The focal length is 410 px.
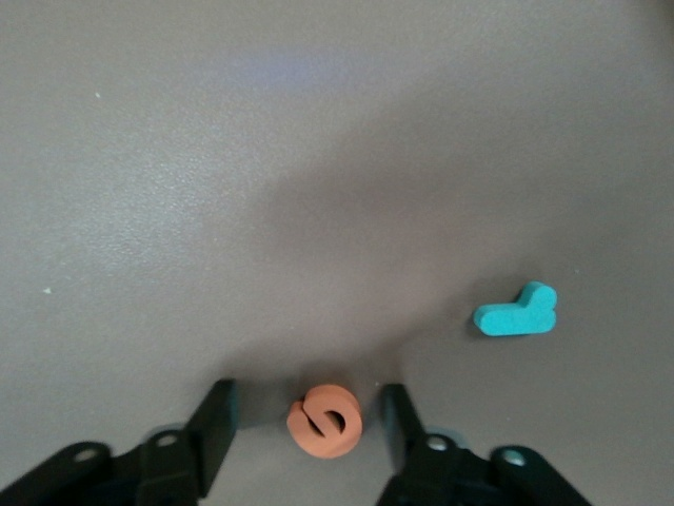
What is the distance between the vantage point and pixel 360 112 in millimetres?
134

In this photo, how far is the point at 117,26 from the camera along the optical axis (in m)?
0.132

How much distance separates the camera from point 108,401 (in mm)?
154

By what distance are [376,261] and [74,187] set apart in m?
0.109

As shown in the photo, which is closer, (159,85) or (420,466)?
(420,466)

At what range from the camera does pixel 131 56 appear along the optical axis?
13.3 cm

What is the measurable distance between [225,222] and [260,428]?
0.079 m

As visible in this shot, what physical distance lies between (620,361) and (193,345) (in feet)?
0.510

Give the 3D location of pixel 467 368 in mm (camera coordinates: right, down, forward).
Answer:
(46, 41, 148)

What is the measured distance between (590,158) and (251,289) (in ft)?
0.406

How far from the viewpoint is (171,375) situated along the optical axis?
0.497ft

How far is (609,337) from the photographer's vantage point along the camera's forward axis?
14.4cm

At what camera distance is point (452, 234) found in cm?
14.0

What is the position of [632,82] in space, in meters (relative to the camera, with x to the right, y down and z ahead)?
(0.095, -0.056, 0.130)

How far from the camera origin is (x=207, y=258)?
0.144 meters

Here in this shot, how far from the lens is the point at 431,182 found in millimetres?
137

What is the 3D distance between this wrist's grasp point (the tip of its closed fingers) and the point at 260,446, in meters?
0.025

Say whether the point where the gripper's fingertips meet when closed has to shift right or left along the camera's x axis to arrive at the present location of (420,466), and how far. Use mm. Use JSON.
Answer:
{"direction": "right", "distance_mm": 31}

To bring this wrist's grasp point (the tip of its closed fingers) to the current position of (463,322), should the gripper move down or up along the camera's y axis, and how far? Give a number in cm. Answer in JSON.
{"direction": "up", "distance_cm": 3.6}

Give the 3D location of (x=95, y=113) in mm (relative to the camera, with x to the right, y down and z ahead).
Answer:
(-83, -48, 137)

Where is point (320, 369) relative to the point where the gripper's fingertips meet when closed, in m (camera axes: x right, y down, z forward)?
(0.004, -0.018, -0.014)

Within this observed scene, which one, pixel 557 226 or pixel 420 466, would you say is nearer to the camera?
pixel 420 466

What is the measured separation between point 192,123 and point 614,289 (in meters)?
0.156

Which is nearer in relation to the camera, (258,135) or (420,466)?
(420,466)

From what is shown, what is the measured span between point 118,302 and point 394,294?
10.0 cm
